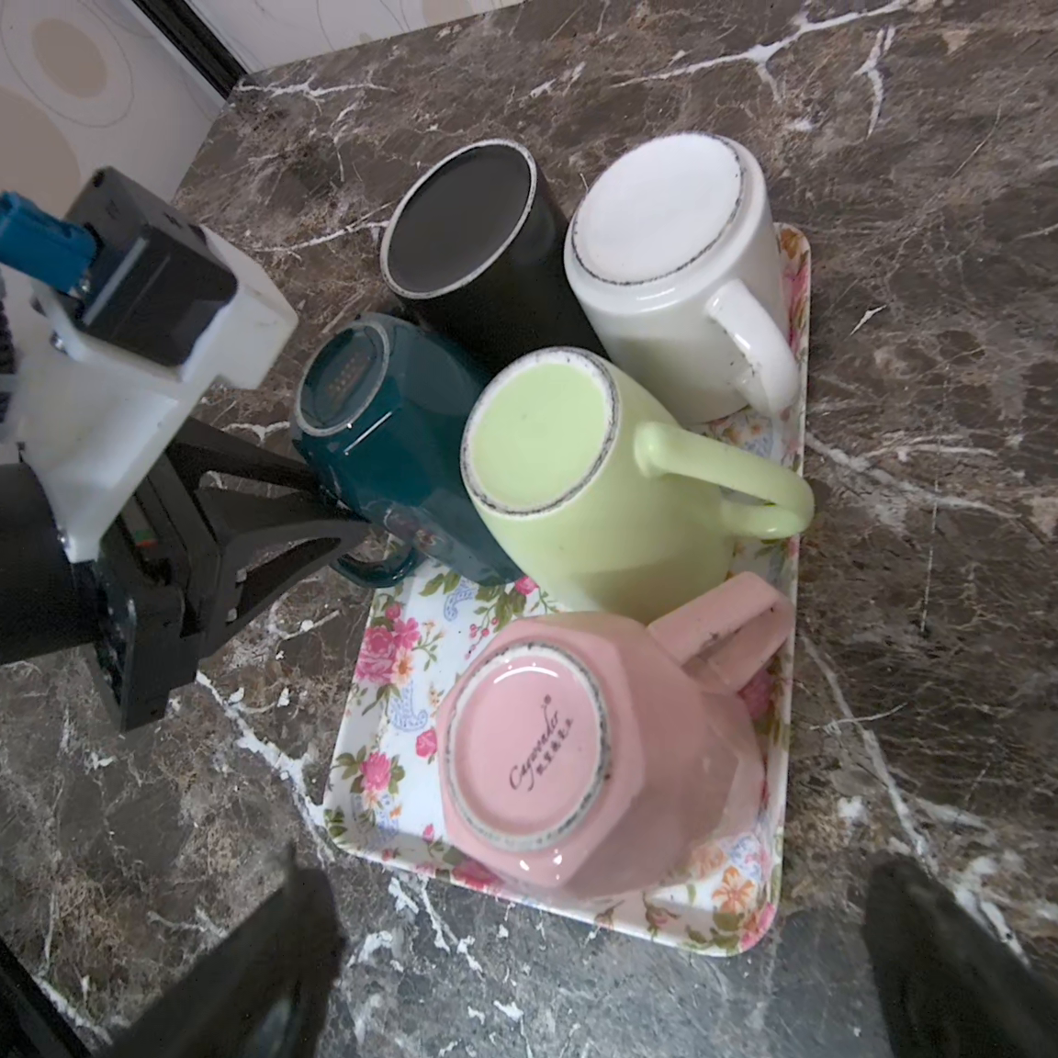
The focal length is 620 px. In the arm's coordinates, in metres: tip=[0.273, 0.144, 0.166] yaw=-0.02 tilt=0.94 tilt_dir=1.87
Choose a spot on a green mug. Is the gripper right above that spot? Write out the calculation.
Green mug: at (545, 448)
Where the gripper would land: (764, 865)
Gap right in the image ≈ -0.041 m
Gap up in the image ≈ 0.111 m
Image right, in the arm's axes = (cos(yaw), sin(yaw)) = (cos(-0.02), sin(-0.02)) = (1.000, -0.020)
Image up, in the arm's axes = (-sin(yaw), cos(yaw)) = (0.020, 1.000)
Move = gap right × image right + gap up × image up = -0.041 × (1.000, -0.020) + 0.111 × (0.020, 1.000) = (-0.039, 0.112) m
New position = tip + move = (0.273, 0.144) + (-0.039, 0.112) = (0.234, 0.256) m
Length of the move = √((-0.039)² + 0.112²) = 0.119 m
Lined up (within 0.02 m)? 0.119 ≥ 0.02, so no
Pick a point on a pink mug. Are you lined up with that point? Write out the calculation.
Pink mug: at (527, 743)
Where the gripper would land: (764, 865)
Gap right in the image ≈ -0.041 m
Gap up in the image ≈ 0.028 m
Image right, in the arm's axes = (cos(yaw), sin(yaw)) = (cos(-0.02), sin(-0.02)) = (1.000, -0.020)
Image up, in the arm's axes = (-sin(yaw), cos(yaw)) = (0.020, 1.000)
Move = gap right × image right + gap up × image up = -0.041 × (1.000, -0.020) + 0.028 × (0.020, 1.000) = (-0.040, 0.029) m
New position = tip + move = (0.273, 0.144) + (-0.040, 0.029) = (0.233, 0.173) m
Length of the move = √((-0.040)² + 0.029²) = 0.049 m
Lined up (within 0.02 m)? 0.049 ≥ 0.02, so no
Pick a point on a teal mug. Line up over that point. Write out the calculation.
Teal mug: at (381, 421)
Where the gripper would land: (764, 865)
Gap right in the image ≈ -0.108 m
Gap up in the image ≈ 0.136 m
Image right, in the arm's axes = (cos(yaw), sin(yaw)) = (cos(-0.02), sin(-0.02)) = (1.000, -0.020)
Image up, in the arm's axes = (-sin(yaw), cos(yaw)) = (0.020, 1.000)
Move = gap right × image right + gap up × image up = -0.108 × (1.000, -0.020) + 0.136 × (0.020, 1.000) = (-0.105, 0.138) m
New position = tip + move = (0.273, 0.144) + (-0.105, 0.138) = (0.168, 0.282) m
Length of the move = √((-0.105)² + 0.138²) = 0.173 m
Lined up before the move (within 0.02 m)? 0.173 ≥ 0.02, so no
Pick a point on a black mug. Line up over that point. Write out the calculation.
Black mug: at (459, 220)
Where the gripper would land: (764, 865)
Gap right in the image ≈ -0.090 m
Gap up in the image ≈ 0.228 m
Image right, in the arm's axes = (cos(yaw), sin(yaw)) = (cos(-0.02), sin(-0.02)) = (1.000, -0.020)
Image up, in the arm's axes = (-sin(yaw), cos(yaw)) = (0.020, 1.000)
Move = gap right × image right + gap up × image up = -0.090 × (1.000, -0.020) + 0.228 × (0.020, 1.000) = (-0.085, 0.230) m
New position = tip + move = (0.273, 0.144) + (-0.085, 0.230) = (0.188, 0.374) m
Length of the move = √((-0.085)² + 0.230²) = 0.245 m
Lined up before the move (within 0.02 m)? 0.245 ≥ 0.02, so no
